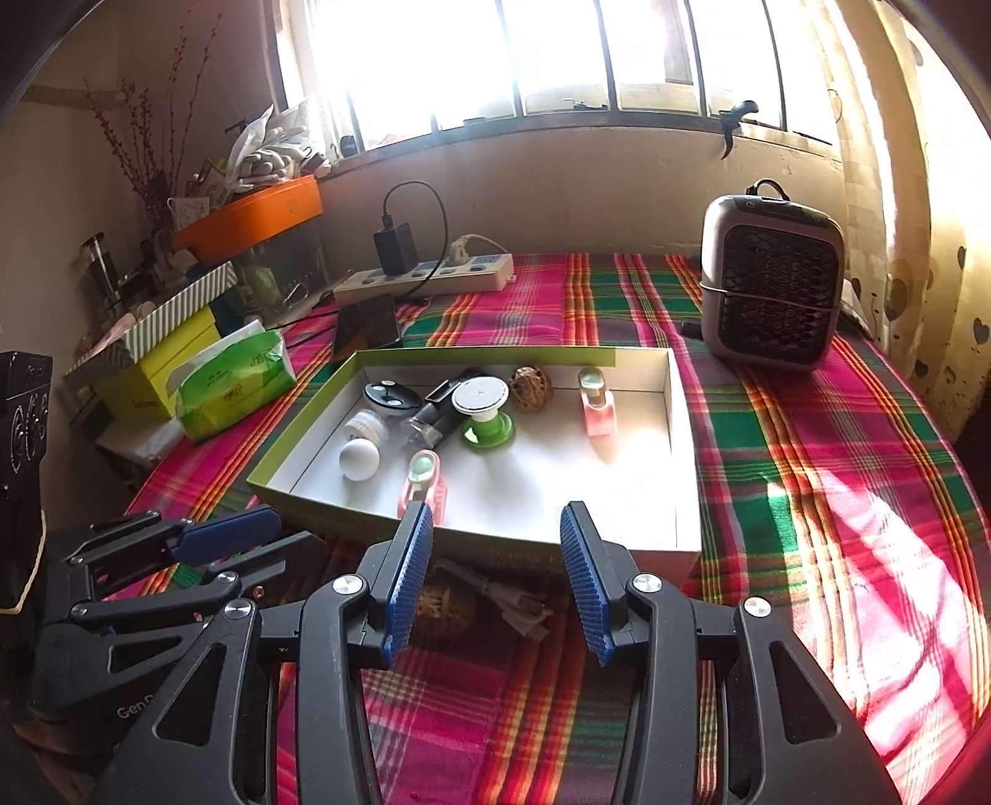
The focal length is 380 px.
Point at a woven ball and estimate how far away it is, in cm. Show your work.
Pixel: (531, 389)
Edges: (531, 366), (531, 412)
Size in the image = 412 - 366 = 46 px
Physical size ~ 2.9 cm
Distance = focal length * physical size / size in the image = 380 * 2.9 / 46 = 24.0 cm
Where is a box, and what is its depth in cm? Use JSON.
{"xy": [635, 479], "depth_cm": 19.7}
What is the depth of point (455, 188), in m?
0.522
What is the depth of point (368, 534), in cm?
17.8
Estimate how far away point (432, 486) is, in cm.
19.2
